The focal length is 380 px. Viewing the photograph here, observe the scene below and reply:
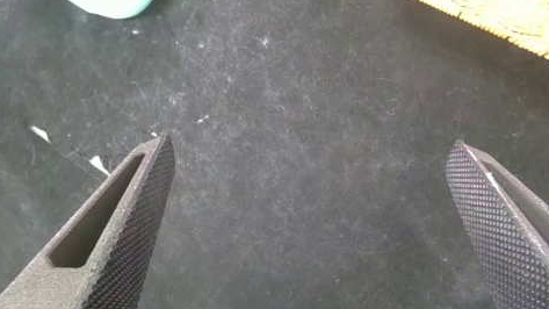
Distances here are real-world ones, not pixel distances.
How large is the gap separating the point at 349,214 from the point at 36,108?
0.288m

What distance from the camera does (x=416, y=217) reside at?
233 mm

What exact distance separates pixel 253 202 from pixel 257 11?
141 mm

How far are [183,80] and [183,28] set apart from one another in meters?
0.043

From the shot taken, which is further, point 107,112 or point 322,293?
point 107,112

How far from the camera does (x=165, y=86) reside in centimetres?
30.0

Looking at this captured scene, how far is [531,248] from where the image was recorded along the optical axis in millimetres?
85

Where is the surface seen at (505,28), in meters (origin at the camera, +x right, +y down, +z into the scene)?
(0.136, -0.074, 0.220)

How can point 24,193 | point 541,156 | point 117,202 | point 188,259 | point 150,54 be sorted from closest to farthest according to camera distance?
point 117,202 < point 541,156 < point 188,259 < point 150,54 < point 24,193

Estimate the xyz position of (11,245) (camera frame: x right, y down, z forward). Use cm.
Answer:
(-23.2, 8.0, 33.1)

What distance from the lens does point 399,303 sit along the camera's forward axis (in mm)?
229

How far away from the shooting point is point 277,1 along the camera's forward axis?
28.0 cm

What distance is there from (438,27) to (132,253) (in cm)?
23.0

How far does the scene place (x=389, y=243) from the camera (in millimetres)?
236

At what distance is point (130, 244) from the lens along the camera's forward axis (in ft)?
0.318

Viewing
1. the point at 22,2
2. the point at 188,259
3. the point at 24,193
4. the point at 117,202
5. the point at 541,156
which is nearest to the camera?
the point at 117,202

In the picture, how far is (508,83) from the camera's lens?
22.6 cm

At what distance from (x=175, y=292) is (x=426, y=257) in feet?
0.587

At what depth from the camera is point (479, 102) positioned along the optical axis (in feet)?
0.753

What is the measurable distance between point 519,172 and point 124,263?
0.221m

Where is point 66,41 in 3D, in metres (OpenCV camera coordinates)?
(-0.183, -0.099, 0.338)

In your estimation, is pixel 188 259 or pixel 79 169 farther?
pixel 79 169

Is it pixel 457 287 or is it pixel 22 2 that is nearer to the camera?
pixel 457 287
